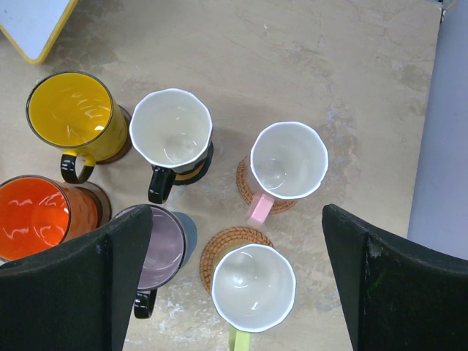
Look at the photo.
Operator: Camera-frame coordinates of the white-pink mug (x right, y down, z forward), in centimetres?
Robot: (6.5, -2.5, 37.7)
